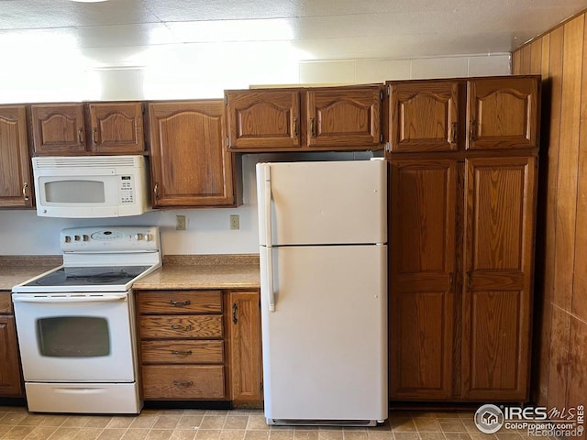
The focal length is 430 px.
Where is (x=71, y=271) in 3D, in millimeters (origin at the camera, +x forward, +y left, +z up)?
(2852, 1479, -346)

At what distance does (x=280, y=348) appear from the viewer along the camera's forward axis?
2.35 metres

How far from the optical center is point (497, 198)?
2.36 m

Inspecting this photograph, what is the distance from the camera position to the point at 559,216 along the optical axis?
2.24m

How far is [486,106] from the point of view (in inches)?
90.9

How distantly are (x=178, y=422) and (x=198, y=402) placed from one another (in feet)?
0.53

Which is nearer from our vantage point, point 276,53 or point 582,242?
point 582,242

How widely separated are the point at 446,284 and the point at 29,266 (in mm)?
2847

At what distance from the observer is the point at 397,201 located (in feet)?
7.83

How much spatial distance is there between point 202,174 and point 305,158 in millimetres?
702

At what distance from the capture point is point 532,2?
192 centimetres

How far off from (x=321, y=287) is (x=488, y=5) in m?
1.58

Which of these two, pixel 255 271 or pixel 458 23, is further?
pixel 255 271

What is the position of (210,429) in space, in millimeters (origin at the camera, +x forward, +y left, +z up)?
(2445, 475, -1200)

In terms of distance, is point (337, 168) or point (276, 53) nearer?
point (337, 168)

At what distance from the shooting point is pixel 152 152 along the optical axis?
2.68m

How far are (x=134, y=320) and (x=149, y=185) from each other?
858mm

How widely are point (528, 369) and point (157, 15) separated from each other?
9.05ft

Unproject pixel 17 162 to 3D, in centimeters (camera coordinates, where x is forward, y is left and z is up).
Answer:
(271, 175, 36)

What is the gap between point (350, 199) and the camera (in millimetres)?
2250

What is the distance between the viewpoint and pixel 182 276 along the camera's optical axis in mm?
2699
